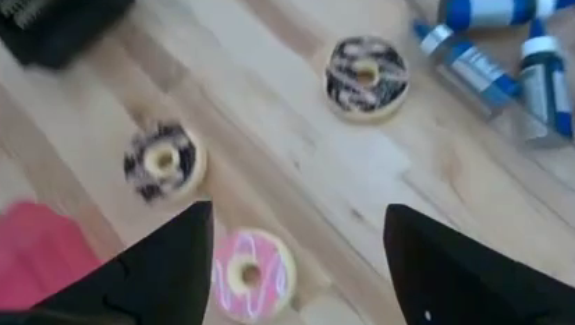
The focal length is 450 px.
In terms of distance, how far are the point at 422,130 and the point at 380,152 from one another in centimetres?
4.5

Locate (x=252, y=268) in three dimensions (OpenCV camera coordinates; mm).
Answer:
(-32, 96, 416)

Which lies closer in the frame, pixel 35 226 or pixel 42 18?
pixel 35 226

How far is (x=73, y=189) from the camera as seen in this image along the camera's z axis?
18.77 inches

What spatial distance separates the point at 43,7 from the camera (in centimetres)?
52.5

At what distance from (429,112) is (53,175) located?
0.403 m

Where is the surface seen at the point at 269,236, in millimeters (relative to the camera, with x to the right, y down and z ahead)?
(-17, 67, 414)

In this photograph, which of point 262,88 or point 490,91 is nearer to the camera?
point 490,91

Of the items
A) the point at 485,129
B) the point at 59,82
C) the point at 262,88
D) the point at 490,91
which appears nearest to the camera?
the point at 490,91

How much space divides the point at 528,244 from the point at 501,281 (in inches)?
15.21

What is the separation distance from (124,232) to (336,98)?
25.3 cm

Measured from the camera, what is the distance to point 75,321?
1.70 inches

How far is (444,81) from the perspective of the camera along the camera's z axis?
45.2 cm

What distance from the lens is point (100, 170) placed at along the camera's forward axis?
47.7 centimetres

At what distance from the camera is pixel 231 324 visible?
16.72 inches

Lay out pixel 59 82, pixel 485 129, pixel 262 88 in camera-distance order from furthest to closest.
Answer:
pixel 59 82 > pixel 262 88 > pixel 485 129

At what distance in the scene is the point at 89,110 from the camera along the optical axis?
1.628 ft

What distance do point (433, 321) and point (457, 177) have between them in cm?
36.8

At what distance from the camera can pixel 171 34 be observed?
0.506 m

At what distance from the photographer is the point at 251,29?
494mm

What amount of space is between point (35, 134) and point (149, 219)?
7.00 inches

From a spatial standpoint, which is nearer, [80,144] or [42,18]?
[80,144]

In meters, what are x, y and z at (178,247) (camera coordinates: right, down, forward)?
(-0.019, 0.015, 0.079)
